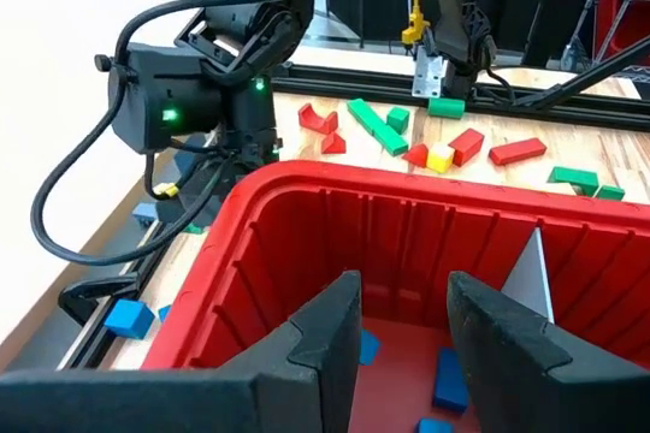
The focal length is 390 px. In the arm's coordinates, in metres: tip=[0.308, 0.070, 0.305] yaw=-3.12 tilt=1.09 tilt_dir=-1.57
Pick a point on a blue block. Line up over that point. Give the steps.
Blue block: pixel (131, 316)
Spot straight below the gripper: below the picture
Gap right in the picture ≈ -0.250 m
Gap up in the picture ≈ 0.138 m
Picture right, in the arm's axes = (cos(yaw), sin(yaw)) = (cos(-3.12), sin(-3.12)) = (-1.000, -0.022)
Picture up, in the arm's axes = (-sin(yaw), cos(yaw)) = (0.022, -1.000)
Move = gap right × picture right + gap up × picture up = -0.250 × (-1.000, -0.022) + 0.138 × (0.022, -1.000) = (0.253, -0.133) m
Goal = tip + move = (0.308, 0.070) + (0.253, -0.133) = (0.561, -0.063) m
Length of the move = √(0.253² + (-0.133)²) = 0.286 m
Lined up before the move (within 0.02 m)? 0.286 ≥ 0.02, so no
